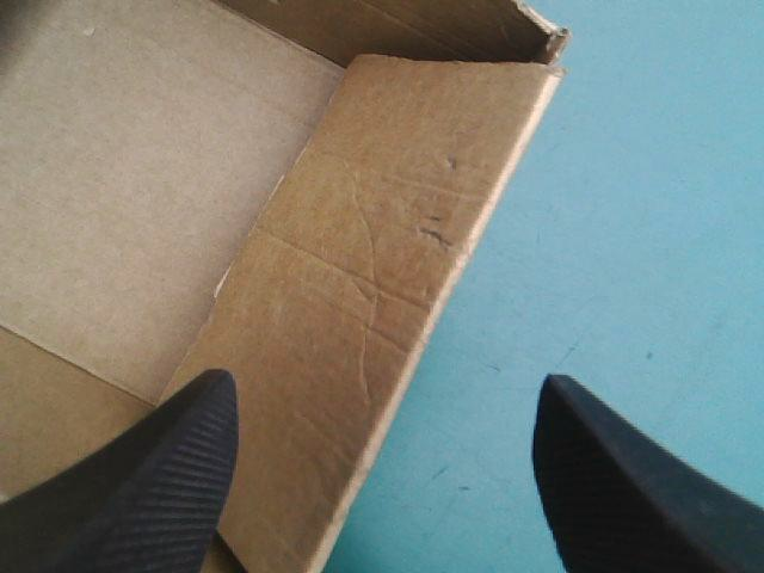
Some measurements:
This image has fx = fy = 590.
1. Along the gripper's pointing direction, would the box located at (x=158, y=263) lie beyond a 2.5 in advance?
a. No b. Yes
b
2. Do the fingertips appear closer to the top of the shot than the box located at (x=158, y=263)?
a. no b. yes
a
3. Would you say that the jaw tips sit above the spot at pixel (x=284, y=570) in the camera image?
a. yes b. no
a
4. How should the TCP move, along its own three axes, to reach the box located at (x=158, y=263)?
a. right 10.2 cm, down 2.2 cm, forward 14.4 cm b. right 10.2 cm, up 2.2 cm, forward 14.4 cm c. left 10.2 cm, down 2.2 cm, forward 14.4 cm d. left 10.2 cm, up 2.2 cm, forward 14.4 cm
c
